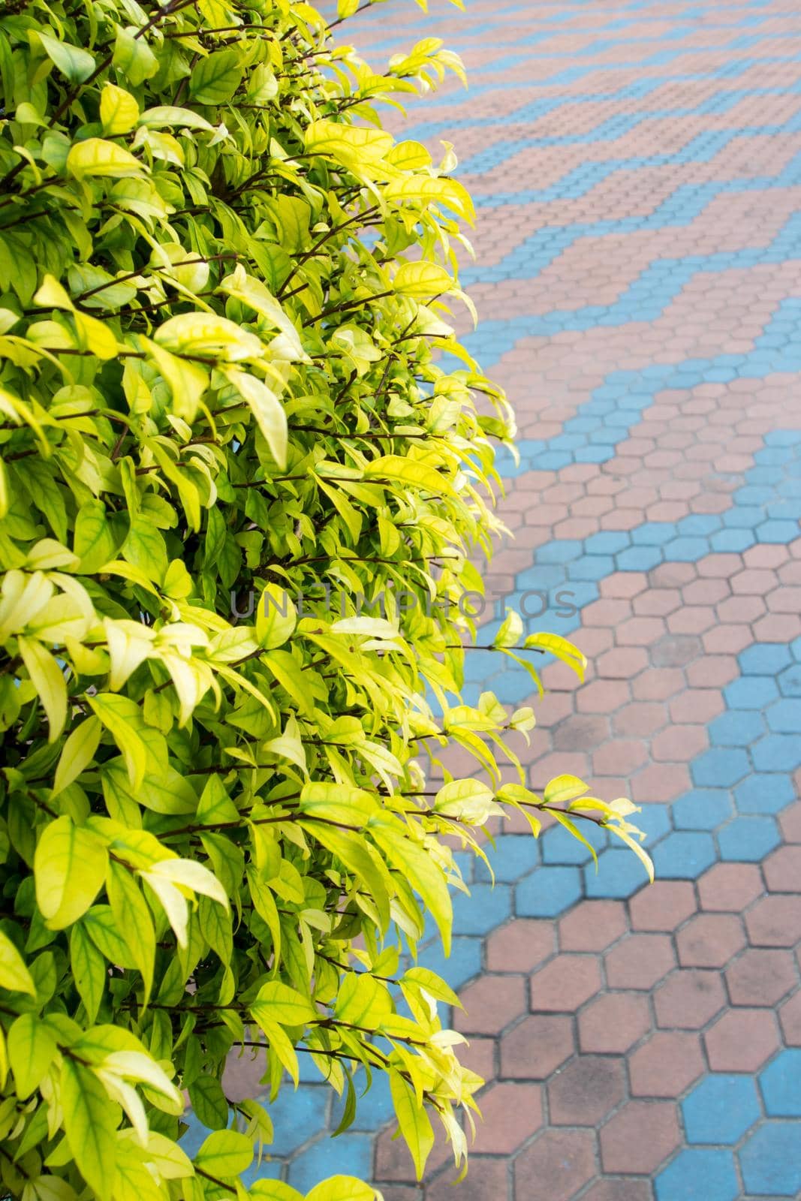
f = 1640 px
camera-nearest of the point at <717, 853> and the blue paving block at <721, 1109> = the blue paving block at <721, 1109>
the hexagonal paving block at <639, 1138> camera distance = 345 cm
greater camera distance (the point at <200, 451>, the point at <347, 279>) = the point at <347, 279>
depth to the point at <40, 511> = 201 cm
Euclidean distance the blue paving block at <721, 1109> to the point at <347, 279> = 198 cm
